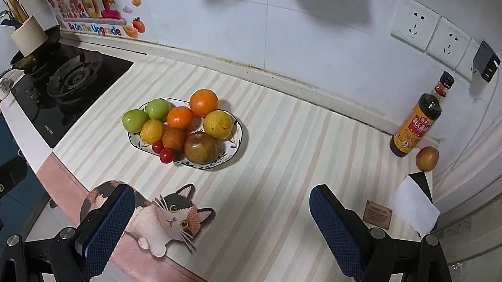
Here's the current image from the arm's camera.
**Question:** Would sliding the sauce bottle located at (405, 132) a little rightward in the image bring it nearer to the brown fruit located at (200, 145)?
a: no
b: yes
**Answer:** a

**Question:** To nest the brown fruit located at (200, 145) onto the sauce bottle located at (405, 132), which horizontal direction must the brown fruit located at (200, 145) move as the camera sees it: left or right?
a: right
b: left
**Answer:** a

